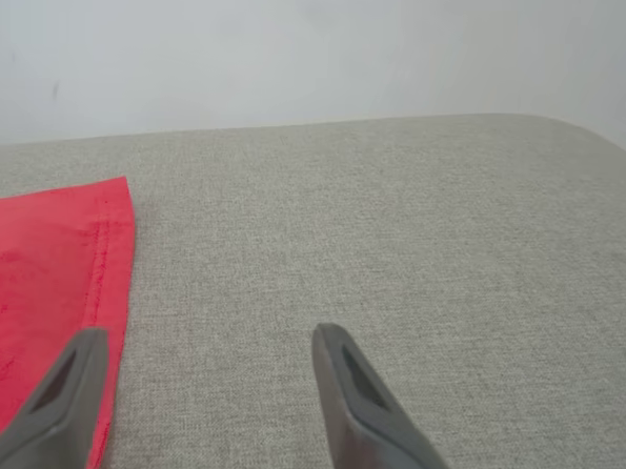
Looking at the spot at column 210, row 308 and the spot at column 280, row 88, what sits nearer the lens is the spot at column 210, row 308.
The range from the camera to the spot at column 261, row 33 is 55.1 centimetres.
Of the spot at column 354, row 159 and the spot at column 15, row 331, the shallower in depth is the spot at column 15, row 331.
The distance from the camera to the spot at column 227, row 386 is 17.5 centimetres.
From where the picture was taken, the spot at column 608, row 171 is about 36.8 centimetres away.
